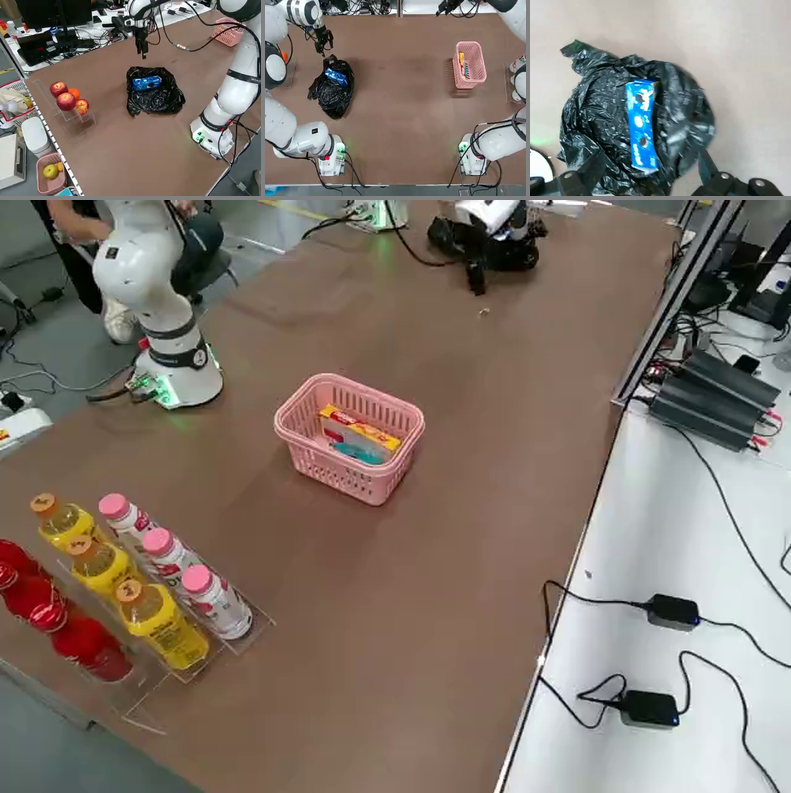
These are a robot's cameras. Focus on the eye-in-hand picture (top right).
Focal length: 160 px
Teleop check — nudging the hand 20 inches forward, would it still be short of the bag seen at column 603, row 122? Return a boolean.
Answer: False
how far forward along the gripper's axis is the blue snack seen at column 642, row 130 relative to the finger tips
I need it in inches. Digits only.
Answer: 5.7
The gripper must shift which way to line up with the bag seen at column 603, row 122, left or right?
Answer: left
